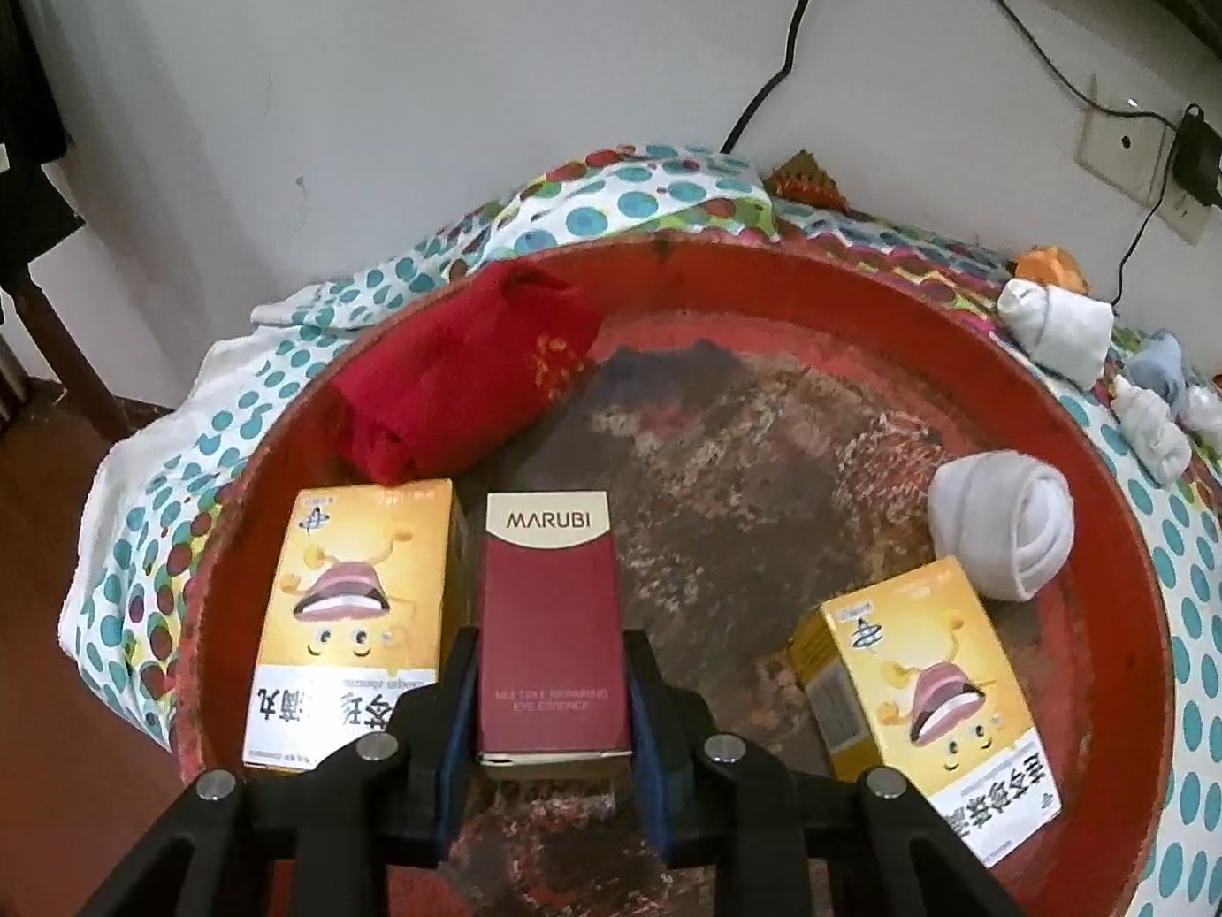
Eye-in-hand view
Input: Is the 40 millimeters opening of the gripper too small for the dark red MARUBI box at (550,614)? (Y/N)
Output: N
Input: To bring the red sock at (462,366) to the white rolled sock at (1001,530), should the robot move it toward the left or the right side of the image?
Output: right
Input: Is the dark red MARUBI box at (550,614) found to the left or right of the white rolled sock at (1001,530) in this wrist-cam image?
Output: left
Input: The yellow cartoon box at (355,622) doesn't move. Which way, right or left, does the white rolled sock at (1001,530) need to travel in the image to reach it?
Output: left
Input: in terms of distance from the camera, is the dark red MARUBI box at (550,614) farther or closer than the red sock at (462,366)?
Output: closer
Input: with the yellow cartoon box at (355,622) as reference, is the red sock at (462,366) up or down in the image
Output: up
